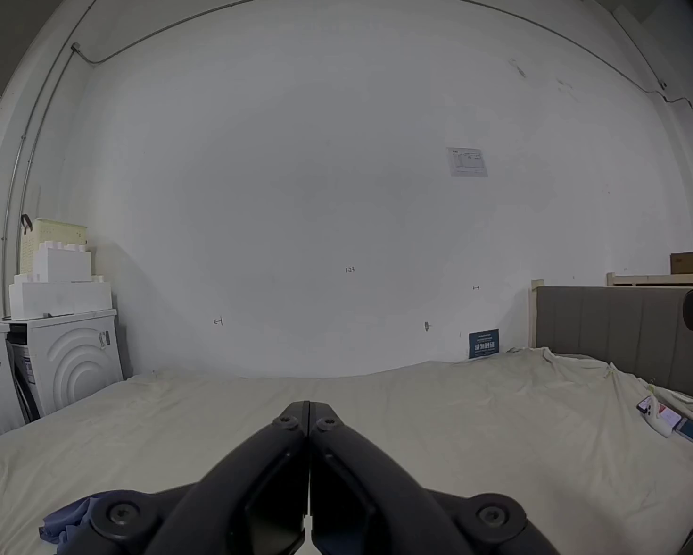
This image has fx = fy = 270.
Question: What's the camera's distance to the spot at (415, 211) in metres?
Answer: In camera coordinates, the spot at (415, 211) has a depth of 1.21 m.

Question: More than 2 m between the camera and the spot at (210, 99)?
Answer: no

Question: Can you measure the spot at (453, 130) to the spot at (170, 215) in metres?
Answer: Measured in 3D, the distance from the spot at (453, 130) to the spot at (170, 215) is 1.57 m.

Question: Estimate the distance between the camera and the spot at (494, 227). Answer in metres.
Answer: The z-distance from the camera to the spot at (494, 227) is 1.22 m.

